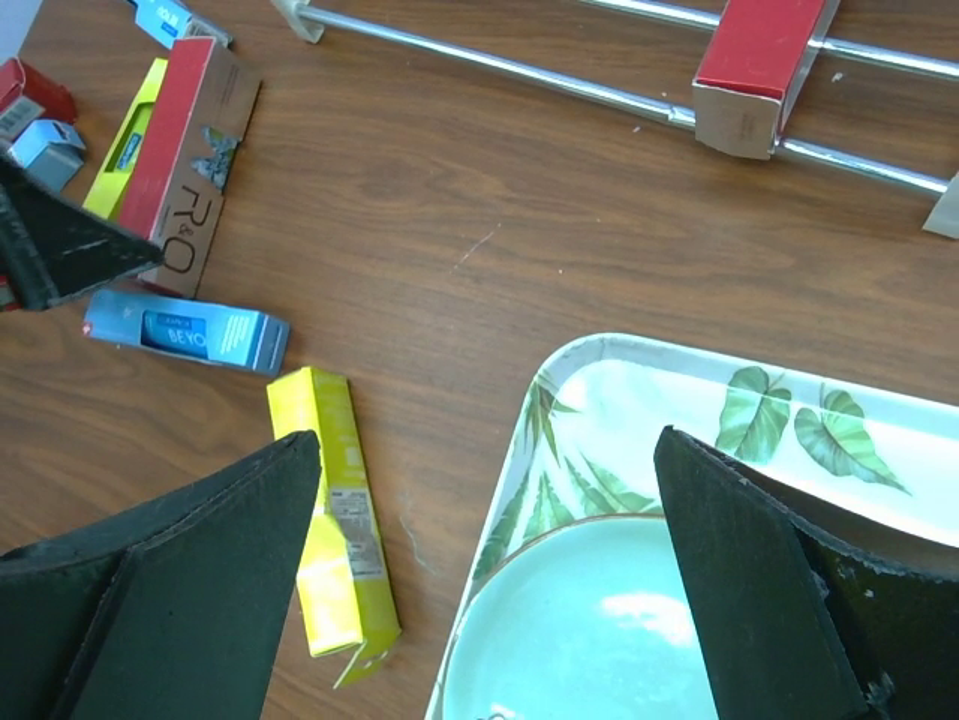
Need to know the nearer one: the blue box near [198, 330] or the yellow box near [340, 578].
the yellow box
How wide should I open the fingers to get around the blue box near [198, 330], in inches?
about 1.5in
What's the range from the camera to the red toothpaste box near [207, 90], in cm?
about 42.6cm
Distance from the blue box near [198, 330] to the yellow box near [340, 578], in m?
about 0.196m
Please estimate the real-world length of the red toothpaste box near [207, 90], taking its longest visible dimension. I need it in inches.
about 7.3in
